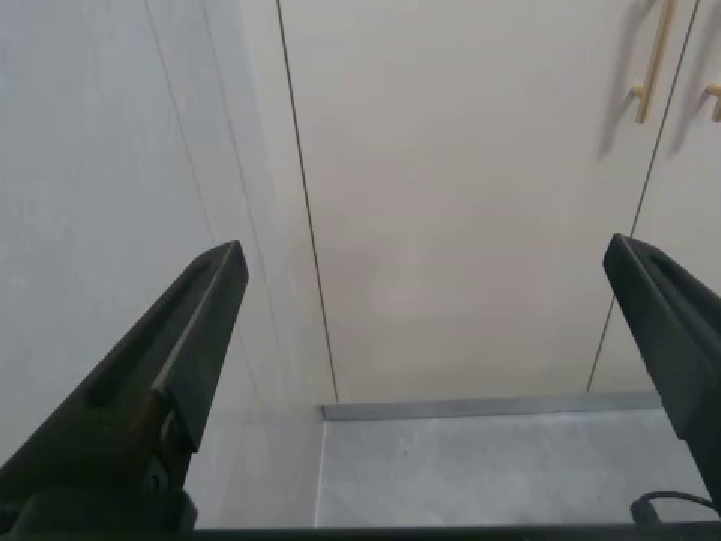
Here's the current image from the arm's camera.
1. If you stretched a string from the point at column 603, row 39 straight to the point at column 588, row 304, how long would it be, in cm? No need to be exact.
35cm.
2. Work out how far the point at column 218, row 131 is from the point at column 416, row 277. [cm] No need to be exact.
33cm.
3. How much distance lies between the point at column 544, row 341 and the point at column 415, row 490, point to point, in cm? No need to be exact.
31cm.
